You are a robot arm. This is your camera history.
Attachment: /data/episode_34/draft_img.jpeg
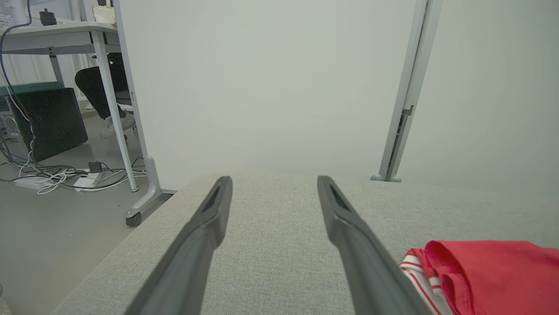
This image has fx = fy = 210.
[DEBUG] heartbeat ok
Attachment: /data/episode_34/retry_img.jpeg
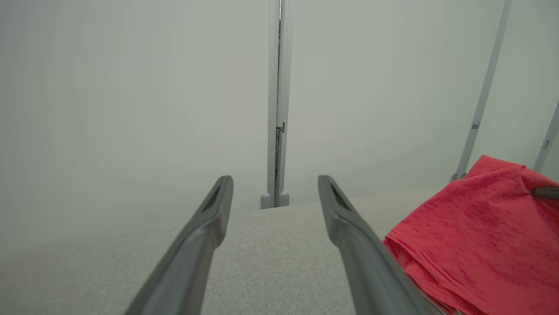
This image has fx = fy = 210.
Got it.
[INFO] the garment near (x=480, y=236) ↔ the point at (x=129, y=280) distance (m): 0.45
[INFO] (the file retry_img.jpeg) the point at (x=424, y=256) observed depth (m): 0.27
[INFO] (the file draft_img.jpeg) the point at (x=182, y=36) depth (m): 0.71
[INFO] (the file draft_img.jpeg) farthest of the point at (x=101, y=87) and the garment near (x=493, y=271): point at (x=101, y=87)
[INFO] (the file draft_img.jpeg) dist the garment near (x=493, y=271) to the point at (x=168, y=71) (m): 0.95
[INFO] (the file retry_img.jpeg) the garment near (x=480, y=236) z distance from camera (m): 0.25
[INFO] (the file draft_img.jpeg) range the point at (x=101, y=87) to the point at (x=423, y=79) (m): 1.97
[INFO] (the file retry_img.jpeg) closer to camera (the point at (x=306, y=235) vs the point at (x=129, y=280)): point at (x=129, y=280)
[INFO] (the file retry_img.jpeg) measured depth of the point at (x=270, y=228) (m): 0.38
